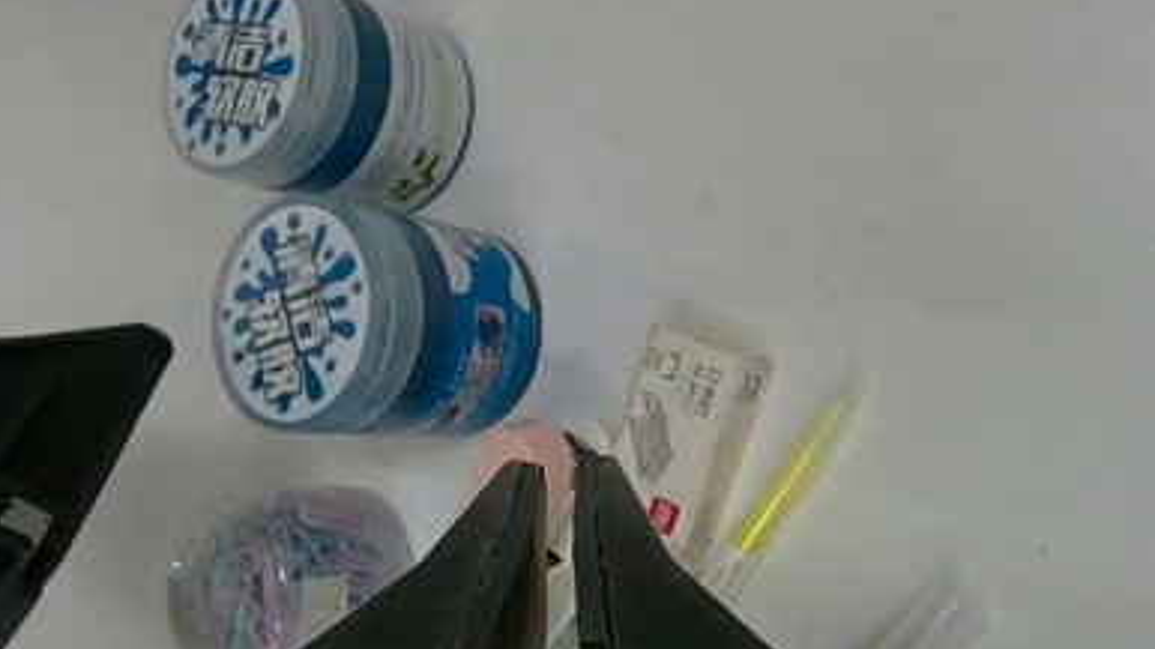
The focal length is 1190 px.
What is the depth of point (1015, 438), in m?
0.274
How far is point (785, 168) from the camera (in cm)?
31.3
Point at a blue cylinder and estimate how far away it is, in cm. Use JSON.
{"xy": [363, 321], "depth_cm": 29.8}
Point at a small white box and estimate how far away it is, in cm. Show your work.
Pixel: (701, 384)
Endpoints: (624, 426), (737, 465)
Span in pixels = sqrt((737 - 624)**2 + (465 - 426)**2) = 120 px
True span ~ 3.2 cm
Distance = focal length * true span / span in pixels = 1190 * 3.2 / 120 = 31.7 cm
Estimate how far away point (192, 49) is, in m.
0.346
